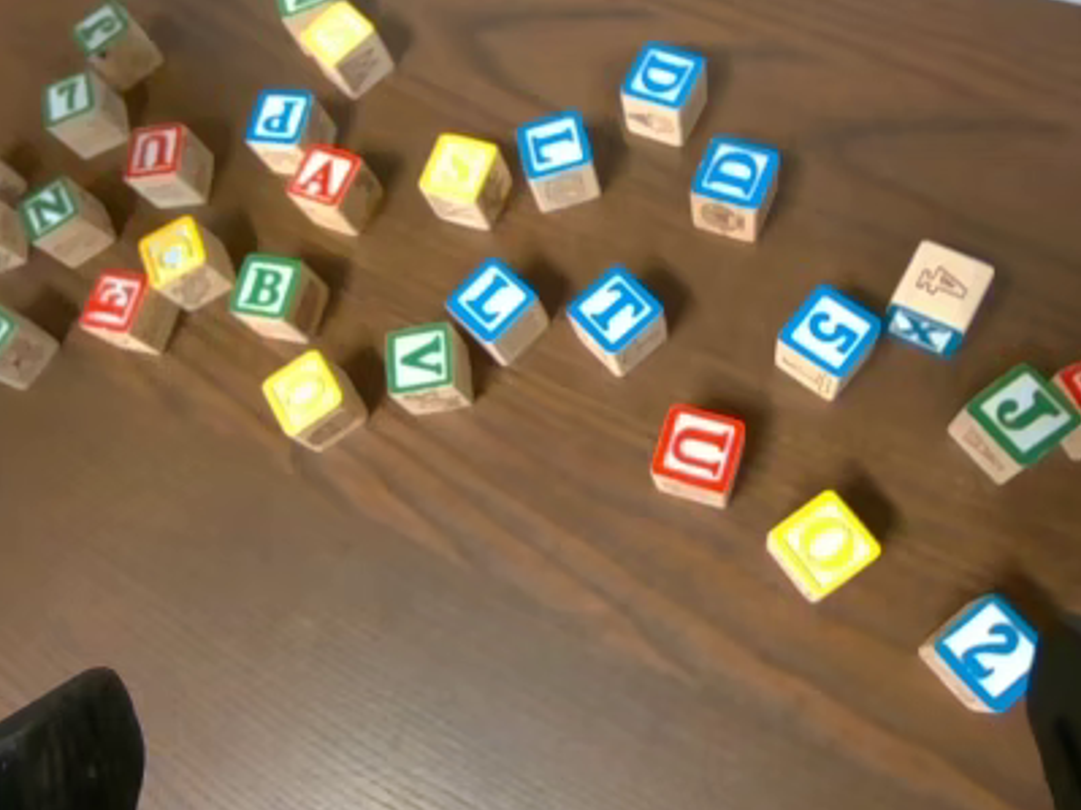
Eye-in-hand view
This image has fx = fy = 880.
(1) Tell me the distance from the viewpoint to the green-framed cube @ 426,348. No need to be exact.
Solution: 38 centimetres
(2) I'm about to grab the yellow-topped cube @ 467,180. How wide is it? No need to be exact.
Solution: 4 centimetres
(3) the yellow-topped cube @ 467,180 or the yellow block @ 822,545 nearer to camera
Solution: The yellow block
